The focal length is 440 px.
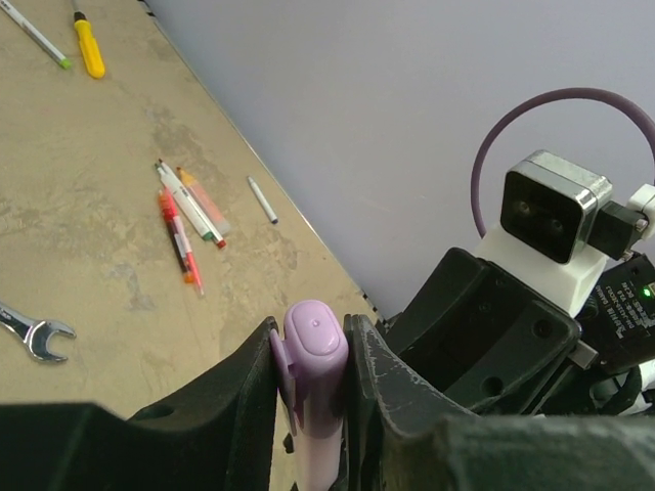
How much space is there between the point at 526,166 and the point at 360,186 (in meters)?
0.549

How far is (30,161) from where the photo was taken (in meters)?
0.428

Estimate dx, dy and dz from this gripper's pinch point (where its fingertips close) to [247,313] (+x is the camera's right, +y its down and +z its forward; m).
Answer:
(-0.095, 0.057, 0.389)

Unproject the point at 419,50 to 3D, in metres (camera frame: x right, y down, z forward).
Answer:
(0.134, -0.285, 0.638)

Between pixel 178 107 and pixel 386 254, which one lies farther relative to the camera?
pixel 386 254

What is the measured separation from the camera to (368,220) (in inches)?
30.07

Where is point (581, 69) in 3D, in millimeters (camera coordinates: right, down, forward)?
(339, -235, 570)

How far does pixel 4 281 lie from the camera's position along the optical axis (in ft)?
1.175

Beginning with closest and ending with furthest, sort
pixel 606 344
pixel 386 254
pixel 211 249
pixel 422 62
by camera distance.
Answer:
pixel 606 344, pixel 211 249, pixel 422 62, pixel 386 254

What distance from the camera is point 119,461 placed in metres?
0.043

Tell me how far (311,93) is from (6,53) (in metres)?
0.403

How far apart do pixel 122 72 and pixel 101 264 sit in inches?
11.93

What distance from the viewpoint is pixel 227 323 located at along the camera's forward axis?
506 mm

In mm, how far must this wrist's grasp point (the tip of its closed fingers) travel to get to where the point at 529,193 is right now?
122

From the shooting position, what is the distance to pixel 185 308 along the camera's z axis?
0.474m

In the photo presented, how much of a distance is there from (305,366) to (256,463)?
25 millimetres

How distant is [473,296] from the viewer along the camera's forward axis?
21.5 cm

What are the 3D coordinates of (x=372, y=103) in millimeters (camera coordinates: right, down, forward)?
(71, -223, 692)

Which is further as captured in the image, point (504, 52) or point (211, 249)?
point (504, 52)

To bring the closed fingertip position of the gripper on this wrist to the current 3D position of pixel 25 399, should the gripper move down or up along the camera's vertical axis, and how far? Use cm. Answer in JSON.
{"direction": "down", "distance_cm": 8.8}

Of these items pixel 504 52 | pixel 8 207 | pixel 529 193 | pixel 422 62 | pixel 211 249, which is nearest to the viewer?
pixel 529 193

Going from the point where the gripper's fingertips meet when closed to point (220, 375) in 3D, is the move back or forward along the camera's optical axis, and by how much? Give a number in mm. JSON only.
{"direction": "back", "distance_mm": 55}

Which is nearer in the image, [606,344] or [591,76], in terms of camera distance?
[606,344]

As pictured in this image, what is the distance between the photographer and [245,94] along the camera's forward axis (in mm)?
768

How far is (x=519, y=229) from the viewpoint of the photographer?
0.217m

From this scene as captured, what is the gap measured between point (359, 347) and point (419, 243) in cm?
65.2

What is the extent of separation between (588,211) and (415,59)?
528mm
